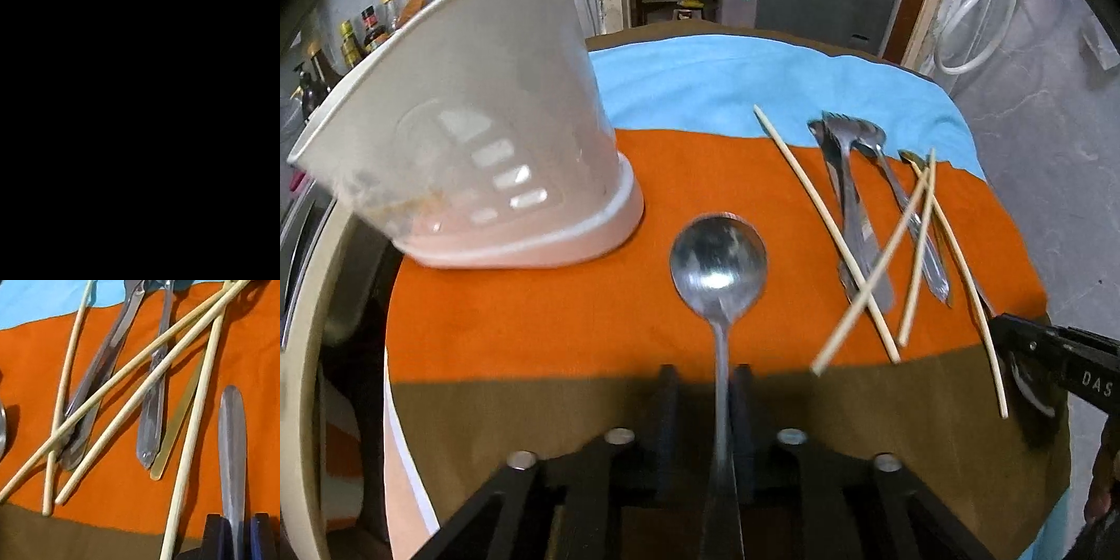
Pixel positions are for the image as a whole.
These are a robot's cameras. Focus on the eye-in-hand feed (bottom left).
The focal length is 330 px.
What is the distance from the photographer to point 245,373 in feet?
0.488

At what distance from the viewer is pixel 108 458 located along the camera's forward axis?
0.546ft

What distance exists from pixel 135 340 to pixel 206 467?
9.9cm

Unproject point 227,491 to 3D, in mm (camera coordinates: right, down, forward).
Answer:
(34, 28, 122)

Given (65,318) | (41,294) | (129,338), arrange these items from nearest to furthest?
(129,338), (65,318), (41,294)

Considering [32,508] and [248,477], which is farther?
[32,508]

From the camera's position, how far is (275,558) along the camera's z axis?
0.080 meters

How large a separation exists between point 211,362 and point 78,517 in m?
0.101

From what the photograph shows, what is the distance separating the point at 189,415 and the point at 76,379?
9.1cm

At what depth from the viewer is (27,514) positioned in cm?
17.7

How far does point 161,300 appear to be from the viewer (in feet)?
0.674

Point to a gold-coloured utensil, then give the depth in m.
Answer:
(181, 409), 0.156 m

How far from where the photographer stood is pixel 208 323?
0.164 metres

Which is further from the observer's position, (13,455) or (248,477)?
(13,455)

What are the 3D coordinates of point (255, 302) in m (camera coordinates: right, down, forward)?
(0.061, -0.066, 0.166)

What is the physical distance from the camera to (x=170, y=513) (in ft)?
0.423

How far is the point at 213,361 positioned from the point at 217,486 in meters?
0.063

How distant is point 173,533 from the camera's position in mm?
126
